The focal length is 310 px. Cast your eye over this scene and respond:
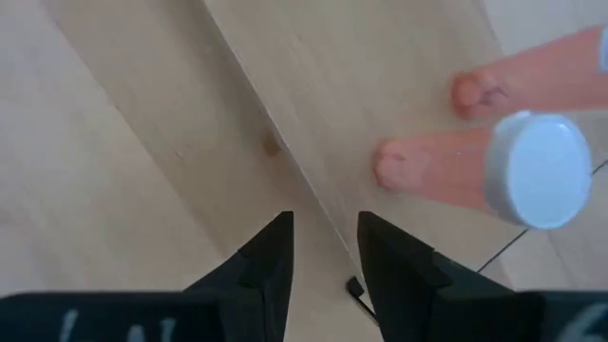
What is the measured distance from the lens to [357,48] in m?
0.120

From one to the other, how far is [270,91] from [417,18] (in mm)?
71

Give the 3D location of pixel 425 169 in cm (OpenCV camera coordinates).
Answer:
(4.0, 0.0, 10.1)

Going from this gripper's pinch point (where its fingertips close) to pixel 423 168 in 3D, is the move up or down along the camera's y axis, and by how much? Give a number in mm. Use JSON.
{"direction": "up", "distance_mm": 19}

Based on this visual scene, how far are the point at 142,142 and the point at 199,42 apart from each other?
0.054 meters

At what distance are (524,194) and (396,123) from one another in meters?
0.062

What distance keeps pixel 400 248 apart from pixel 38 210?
0.148m

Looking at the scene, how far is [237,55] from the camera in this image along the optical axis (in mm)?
108

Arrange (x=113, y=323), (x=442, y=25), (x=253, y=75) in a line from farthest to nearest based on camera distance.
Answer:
(x=442, y=25) > (x=253, y=75) > (x=113, y=323)

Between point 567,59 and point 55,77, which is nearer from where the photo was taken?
point 567,59

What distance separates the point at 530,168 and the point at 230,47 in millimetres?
96

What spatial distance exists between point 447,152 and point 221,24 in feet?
0.281

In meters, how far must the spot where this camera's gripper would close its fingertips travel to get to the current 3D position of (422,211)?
0.047

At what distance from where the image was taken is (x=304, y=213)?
0.164 m

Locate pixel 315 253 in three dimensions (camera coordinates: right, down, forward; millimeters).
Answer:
(7, 45, 167)

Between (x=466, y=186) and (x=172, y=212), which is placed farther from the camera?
(x=172, y=212)

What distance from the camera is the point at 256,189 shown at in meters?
0.156

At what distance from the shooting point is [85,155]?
0.135 m

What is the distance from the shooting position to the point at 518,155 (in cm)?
7.1

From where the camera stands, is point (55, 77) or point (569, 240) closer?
point (55, 77)

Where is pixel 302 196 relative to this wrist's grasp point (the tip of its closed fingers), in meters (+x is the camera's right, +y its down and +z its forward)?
(-0.010, -0.004, 0.054)

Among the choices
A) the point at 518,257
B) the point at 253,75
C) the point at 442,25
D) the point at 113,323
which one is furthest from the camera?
the point at 518,257

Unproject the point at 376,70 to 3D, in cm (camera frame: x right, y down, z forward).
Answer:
(3.0, -3.9, 12.3)

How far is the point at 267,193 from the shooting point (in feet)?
0.519

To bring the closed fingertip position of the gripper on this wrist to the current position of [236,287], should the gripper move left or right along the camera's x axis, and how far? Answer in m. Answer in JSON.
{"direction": "left", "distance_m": 0.023}

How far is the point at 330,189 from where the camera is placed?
0.393ft

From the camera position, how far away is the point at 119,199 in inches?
5.49
